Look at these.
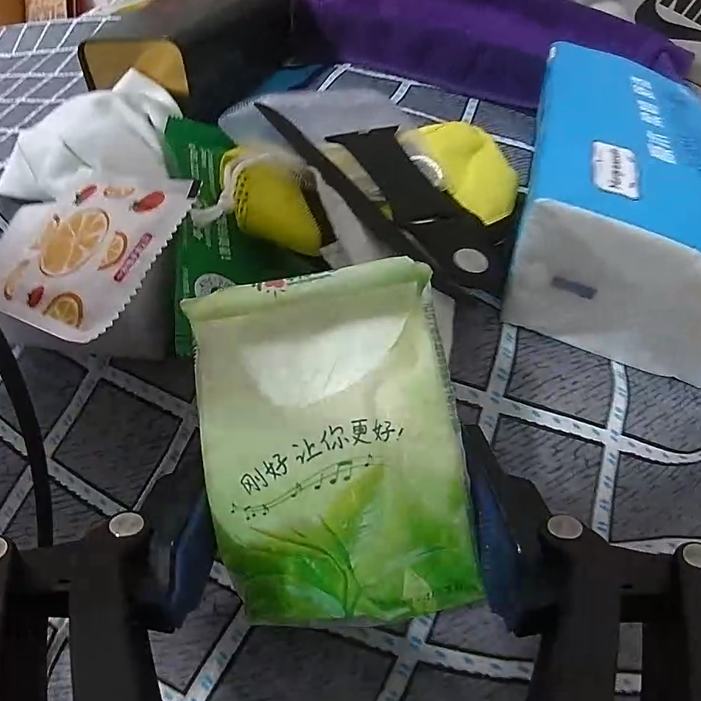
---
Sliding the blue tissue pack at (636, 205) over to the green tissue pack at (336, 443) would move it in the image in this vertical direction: down.
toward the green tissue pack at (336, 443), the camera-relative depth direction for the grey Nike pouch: closer
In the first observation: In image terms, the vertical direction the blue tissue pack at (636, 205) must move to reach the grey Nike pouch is up.
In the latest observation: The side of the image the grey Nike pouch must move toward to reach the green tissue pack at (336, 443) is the left.
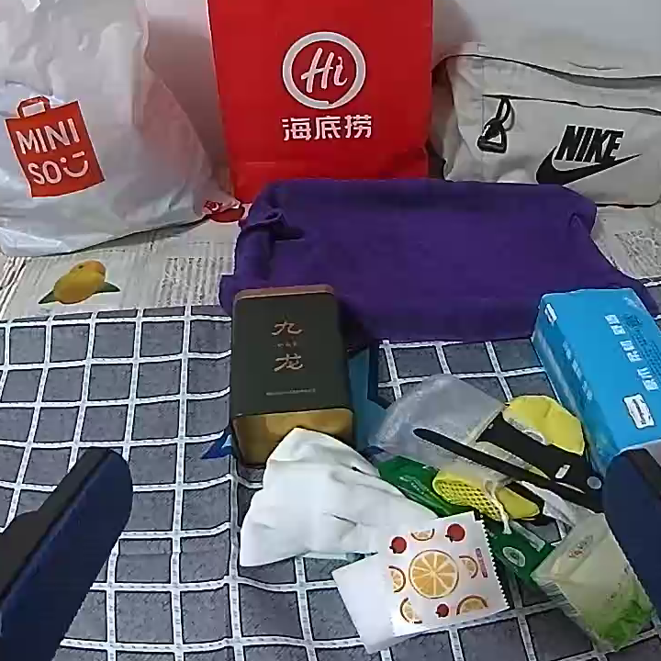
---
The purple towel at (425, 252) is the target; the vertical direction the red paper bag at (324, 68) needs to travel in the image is down.
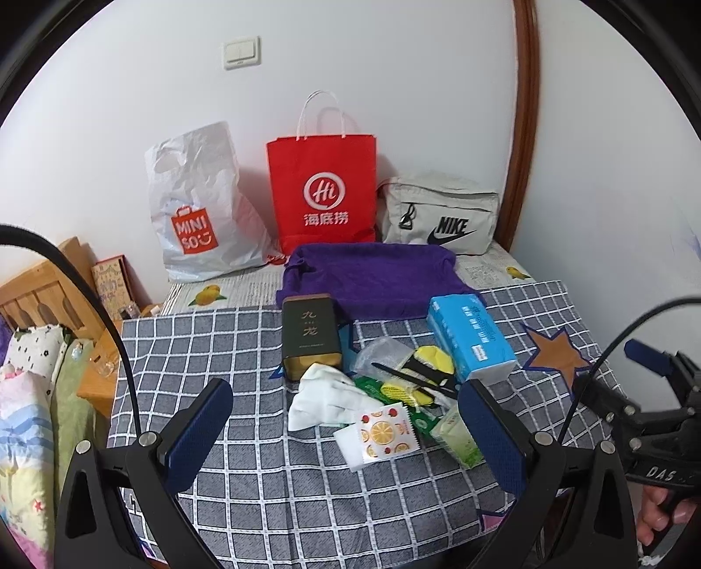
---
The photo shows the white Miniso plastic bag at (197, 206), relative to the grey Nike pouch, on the left.
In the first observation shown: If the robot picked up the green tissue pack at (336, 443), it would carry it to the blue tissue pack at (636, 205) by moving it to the right in the frame.
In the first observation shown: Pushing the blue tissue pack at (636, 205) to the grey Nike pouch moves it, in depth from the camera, farther
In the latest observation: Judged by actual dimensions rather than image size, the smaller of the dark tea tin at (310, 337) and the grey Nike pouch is the dark tea tin.
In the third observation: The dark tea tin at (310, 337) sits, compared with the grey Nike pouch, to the left in the photo.
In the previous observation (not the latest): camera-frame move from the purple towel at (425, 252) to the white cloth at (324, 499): 81 millimeters left, 158 millimeters down and 250 millimeters back
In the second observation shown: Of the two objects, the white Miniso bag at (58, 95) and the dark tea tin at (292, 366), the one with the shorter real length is the dark tea tin.
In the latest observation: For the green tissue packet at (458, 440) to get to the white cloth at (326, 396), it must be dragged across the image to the left.
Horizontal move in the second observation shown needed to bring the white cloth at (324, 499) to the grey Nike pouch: right.
